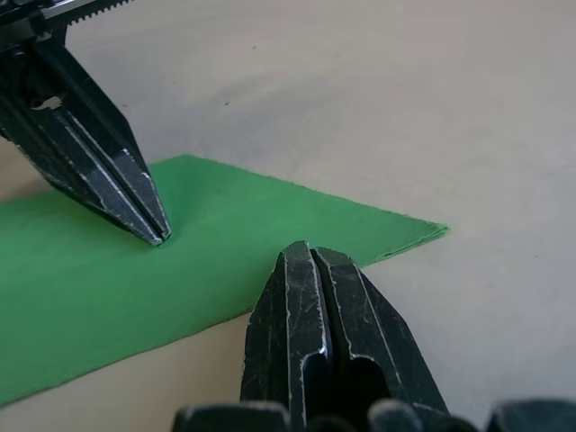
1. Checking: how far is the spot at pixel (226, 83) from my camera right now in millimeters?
Approx. 173 mm
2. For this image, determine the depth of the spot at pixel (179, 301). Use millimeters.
Approx. 101 mm
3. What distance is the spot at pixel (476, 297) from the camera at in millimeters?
Approx. 98 mm
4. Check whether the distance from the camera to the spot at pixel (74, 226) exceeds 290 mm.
No
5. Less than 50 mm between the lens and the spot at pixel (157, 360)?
No
